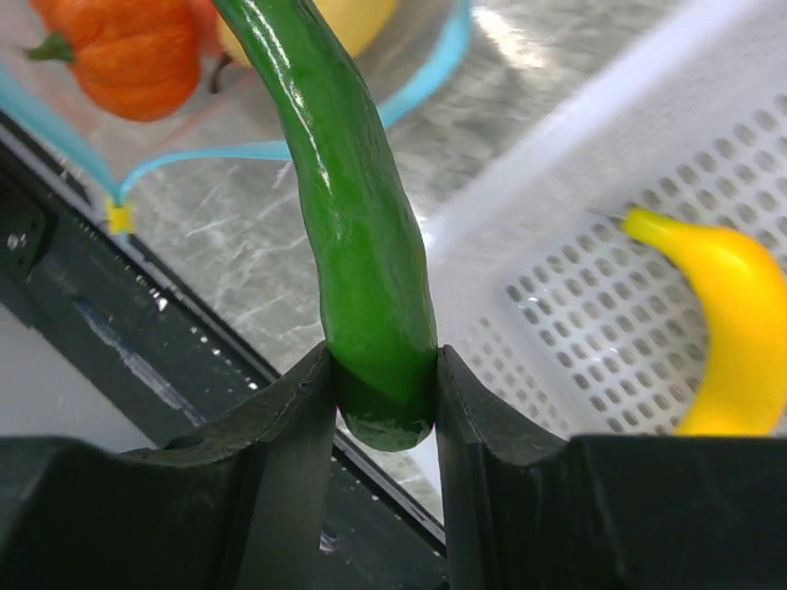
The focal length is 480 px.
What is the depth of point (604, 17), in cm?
23.7
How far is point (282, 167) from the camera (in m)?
0.314
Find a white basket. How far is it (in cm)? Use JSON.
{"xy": [572, 318], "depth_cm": 27.1}
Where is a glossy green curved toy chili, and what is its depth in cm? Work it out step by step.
Location: (362, 228)
Opposite edges: (306, 225), (405, 195)
Apparent size = sqrt((405 - 306)**2 + (225 - 195)**2) = 103 px
Real size ~ 2.5 cm
Depth = focal length * real size / apparent size = 480 * 2.5 / 103 = 11.7 cm
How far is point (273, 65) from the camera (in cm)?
10.4
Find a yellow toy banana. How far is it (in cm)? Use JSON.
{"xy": [735, 279], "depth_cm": 21.2}
